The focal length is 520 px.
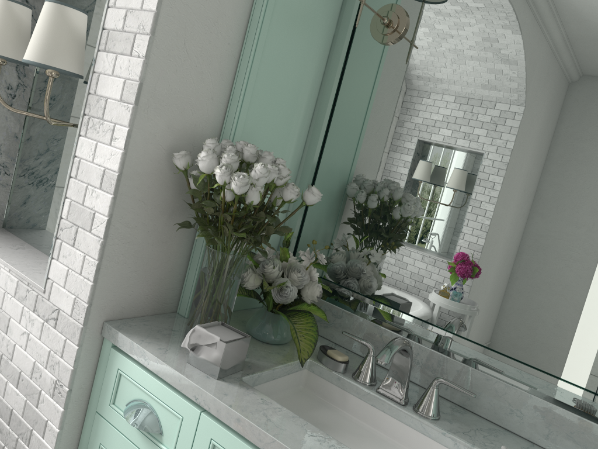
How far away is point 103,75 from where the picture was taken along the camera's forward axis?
1.57m

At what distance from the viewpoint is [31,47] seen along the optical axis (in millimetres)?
1591

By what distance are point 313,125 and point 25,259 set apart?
119cm

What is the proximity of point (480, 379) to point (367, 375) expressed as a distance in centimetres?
36

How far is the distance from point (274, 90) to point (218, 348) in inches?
36.1

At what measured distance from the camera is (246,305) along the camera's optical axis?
2055 mm

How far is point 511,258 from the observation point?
1620 millimetres

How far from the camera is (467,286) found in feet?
5.55

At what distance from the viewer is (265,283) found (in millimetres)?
1648

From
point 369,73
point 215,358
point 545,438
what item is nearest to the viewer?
point 215,358

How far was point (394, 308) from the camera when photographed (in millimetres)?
1828

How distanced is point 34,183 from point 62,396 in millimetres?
913

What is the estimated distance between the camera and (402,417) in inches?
60.5

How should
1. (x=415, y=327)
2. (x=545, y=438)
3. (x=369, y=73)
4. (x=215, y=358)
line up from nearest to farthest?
(x=215, y=358) → (x=545, y=438) → (x=415, y=327) → (x=369, y=73)

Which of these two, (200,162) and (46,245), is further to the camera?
(46,245)

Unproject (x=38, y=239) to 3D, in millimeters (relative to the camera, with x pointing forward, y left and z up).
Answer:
(2041, 1026, -145)

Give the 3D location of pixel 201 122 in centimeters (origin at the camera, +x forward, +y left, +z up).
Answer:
(169, 32, 26)

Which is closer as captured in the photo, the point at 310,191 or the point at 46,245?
the point at 310,191

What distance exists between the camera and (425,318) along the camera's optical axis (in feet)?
5.78

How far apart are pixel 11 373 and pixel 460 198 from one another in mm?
1612

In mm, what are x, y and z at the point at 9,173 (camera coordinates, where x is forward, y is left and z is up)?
(2163, 1212, 120)

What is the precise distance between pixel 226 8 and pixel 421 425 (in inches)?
55.2

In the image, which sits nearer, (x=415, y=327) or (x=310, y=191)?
(x=310, y=191)
